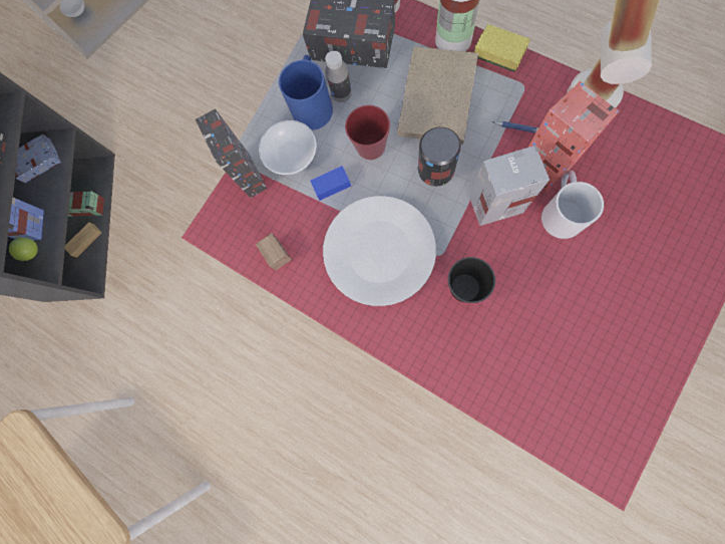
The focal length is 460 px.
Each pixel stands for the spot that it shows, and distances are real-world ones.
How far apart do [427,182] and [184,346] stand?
1.077 metres

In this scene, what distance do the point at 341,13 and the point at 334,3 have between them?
2.9cm

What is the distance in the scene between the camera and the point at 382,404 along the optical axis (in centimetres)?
146.0

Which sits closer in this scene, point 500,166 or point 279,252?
point 500,166

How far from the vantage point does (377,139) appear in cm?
93.8

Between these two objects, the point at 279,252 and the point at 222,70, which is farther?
the point at 222,70

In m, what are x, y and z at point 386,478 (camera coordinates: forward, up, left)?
(1.418, -0.634, -0.074)

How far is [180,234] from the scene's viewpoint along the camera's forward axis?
1.635 metres

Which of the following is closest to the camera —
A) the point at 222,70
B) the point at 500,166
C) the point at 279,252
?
the point at 500,166

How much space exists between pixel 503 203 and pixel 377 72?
420 mm

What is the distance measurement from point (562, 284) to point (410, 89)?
19.25 inches

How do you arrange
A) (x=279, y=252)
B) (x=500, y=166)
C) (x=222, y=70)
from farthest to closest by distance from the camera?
(x=222, y=70), (x=279, y=252), (x=500, y=166)

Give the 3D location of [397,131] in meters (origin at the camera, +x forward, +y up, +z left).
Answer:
(0.922, 0.284, -0.071)

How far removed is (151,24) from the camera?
1821 millimetres

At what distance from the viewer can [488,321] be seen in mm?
852

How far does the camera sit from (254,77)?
1.730 m

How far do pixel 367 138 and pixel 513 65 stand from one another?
0.331 metres

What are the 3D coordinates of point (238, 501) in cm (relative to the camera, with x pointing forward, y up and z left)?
(144.5, -71.9, 39.1)

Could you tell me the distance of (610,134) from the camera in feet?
2.949

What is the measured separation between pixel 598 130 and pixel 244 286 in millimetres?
1201

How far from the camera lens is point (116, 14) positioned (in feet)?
5.995

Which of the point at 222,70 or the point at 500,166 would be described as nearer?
the point at 500,166

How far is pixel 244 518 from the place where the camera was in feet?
4.704
